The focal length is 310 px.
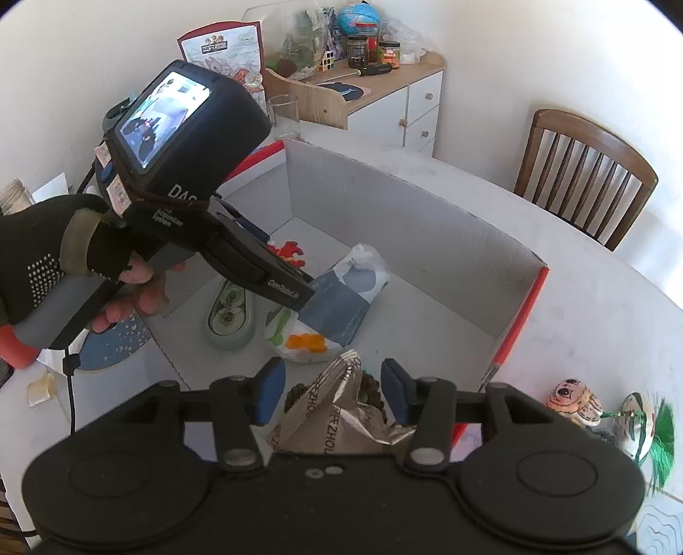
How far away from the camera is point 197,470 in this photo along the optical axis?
4.9 cm

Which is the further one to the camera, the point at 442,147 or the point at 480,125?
the point at 442,147

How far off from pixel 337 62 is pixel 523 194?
0.727 metres

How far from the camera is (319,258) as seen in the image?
0.346m

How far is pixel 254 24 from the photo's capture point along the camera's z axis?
1.236ft

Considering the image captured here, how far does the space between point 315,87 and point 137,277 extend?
549 millimetres

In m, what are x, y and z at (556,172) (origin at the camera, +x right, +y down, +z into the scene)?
(0.710, -0.378, 0.787)

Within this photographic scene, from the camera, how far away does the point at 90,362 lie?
276 millimetres

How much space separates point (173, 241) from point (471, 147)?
1.148 m

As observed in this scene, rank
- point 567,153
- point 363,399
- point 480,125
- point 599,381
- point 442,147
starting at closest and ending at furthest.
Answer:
1. point 363,399
2. point 599,381
3. point 567,153
4. point 480,125
5. point 442,147

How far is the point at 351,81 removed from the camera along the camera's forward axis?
0.655m

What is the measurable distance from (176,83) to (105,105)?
574 mm

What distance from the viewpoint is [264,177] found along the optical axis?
31.4 centimetres

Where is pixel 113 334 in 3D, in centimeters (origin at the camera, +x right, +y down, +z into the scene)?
(-25.3, 5.0, 29.8)

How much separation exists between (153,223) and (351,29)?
1.020 m

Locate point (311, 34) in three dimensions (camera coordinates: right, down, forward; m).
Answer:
(-0.061, -0.684, 0.644)

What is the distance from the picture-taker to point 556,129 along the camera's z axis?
0.672m

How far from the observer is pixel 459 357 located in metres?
0.266

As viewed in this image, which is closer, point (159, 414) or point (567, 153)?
point (159, 414)

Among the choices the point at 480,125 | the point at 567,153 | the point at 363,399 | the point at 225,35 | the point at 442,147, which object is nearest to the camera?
the point at 363,399

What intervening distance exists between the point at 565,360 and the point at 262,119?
33.4 centimetres

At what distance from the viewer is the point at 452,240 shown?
0.245m

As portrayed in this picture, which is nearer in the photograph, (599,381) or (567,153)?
(599,381)
